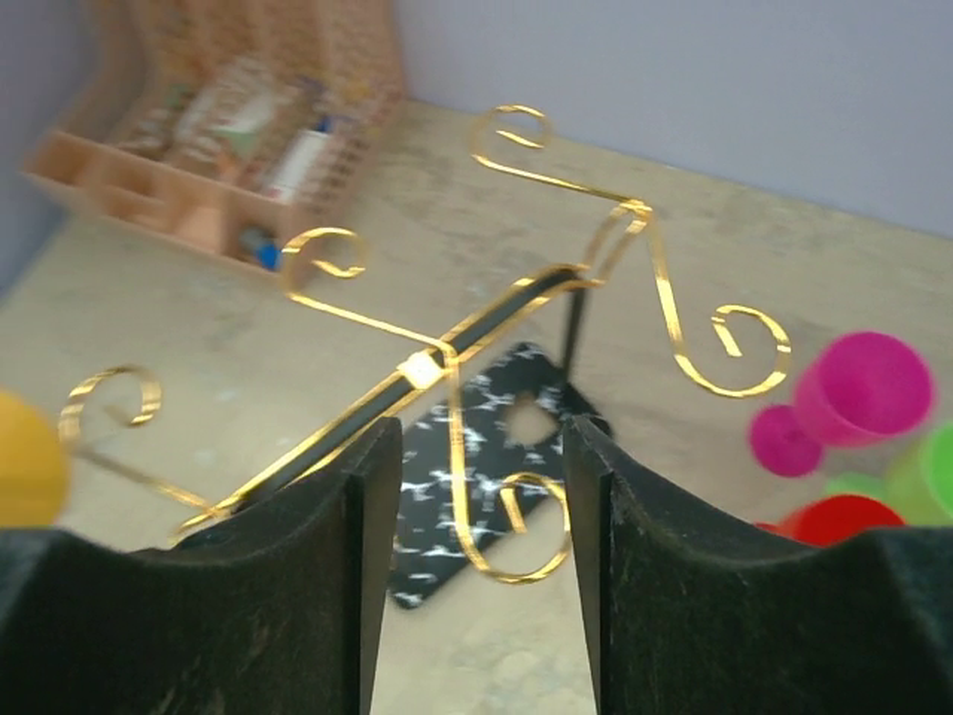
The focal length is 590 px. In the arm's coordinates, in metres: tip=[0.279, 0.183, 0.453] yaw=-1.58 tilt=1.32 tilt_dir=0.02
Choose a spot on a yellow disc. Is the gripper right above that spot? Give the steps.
Yellow disc: pixel (34, 462)
Spot straight below the gripper: (533, 575)
Gap right in the picture ≈ -0.193 m
Gap up in the picture ≈ 0.014 m
Picture right, in the arm's axes = (cos(yaw), sin(yaw)) = (cos(-1.58), sin(-1.58)) = (-0.009, -1.000)
Picture up, in the arm's axes = (-sin(yaw), cos(yaw)) = (1.000, -0.009)
Move = gap right * picture right + gap up * picture up = -0.193 * (-0.009, -1.000) + 0.014 * (1.000, -0.009) = (0.016, 0.193) m
Target = tip + move = (0.279, 0.183) + (0.016, 0.193) = (0.295, 0.376) m
Distance to move = sqrt(0.016^2 + 0.193^2) = 0.194 m
Lined up (within 0.02 m)? 0.194 >= 0.02, so no
